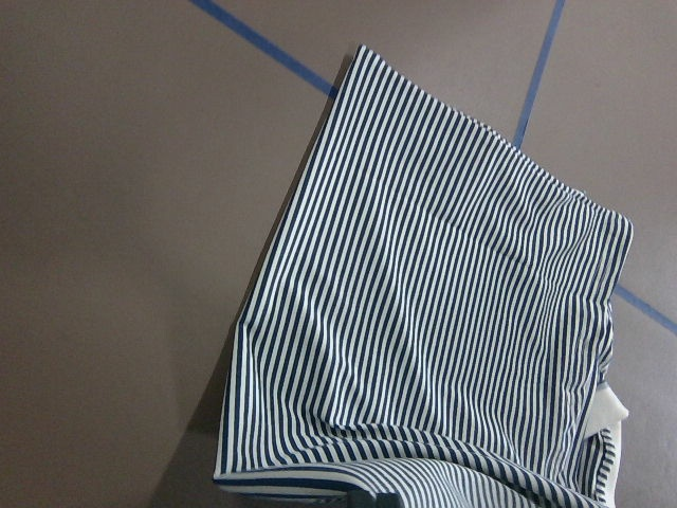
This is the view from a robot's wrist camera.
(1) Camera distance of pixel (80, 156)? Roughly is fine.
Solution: Around 12 inches.
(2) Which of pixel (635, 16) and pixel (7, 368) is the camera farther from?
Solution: Pixel (635, 16).
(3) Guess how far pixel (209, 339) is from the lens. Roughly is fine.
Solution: Around 12 inches.
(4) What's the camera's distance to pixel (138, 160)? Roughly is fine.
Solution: Around 12 inches.
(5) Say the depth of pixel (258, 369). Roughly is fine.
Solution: Around 13 inches.
